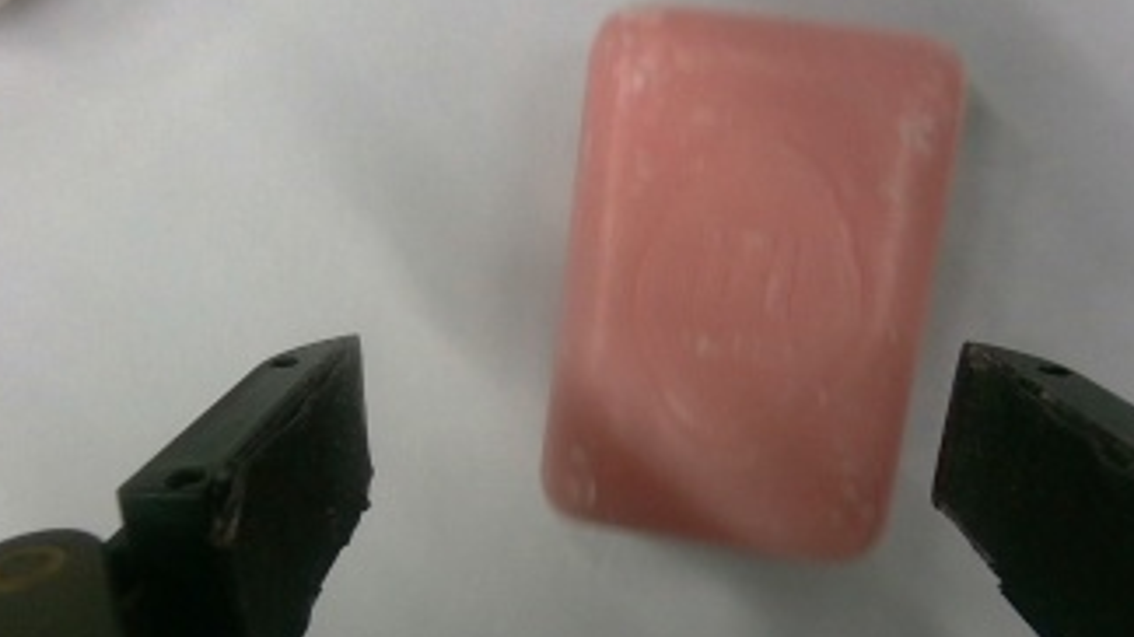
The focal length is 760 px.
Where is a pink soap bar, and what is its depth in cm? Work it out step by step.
Pixel: (771, 127)
Opposite edges: (719, 540), (784, 22)
Size in the image = √((784 − 719)² + (540 − 22)²) = 522 px
Physical size ≈ 7.3 cm
Depth = focal length × physical size / size in the image = 760 × 7.3 / 522 = 10.6 cm
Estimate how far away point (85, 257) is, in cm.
14.2
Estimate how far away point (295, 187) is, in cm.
13.7
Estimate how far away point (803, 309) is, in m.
0.103
